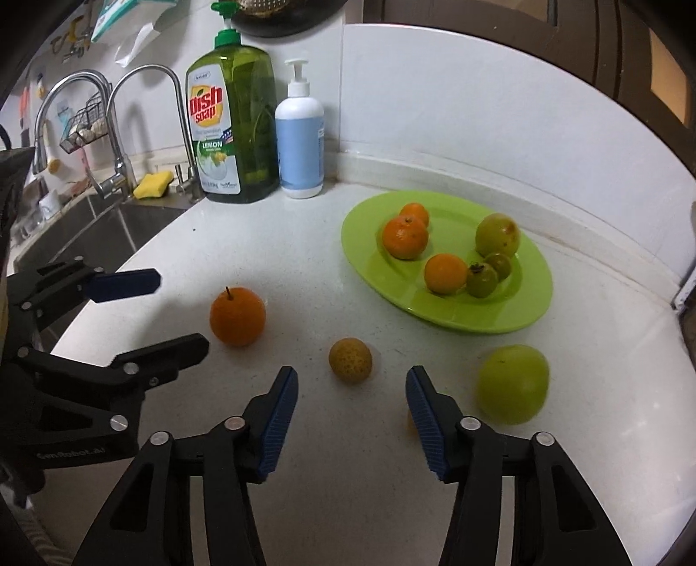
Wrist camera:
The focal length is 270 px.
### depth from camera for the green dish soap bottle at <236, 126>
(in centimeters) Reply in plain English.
Looks like 24.4 cm.

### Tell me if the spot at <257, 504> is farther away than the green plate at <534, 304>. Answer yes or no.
No.

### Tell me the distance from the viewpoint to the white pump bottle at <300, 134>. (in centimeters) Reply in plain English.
It's about 26.4 cm away.

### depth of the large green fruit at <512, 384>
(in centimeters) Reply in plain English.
About 12.2 cm.

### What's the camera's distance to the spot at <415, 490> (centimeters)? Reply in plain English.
Looks like 11.7 cm.

